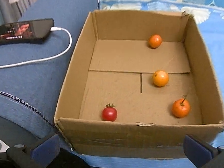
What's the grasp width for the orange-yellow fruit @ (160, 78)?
Roughly 0.039 m
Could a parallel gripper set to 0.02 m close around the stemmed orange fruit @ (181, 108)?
No
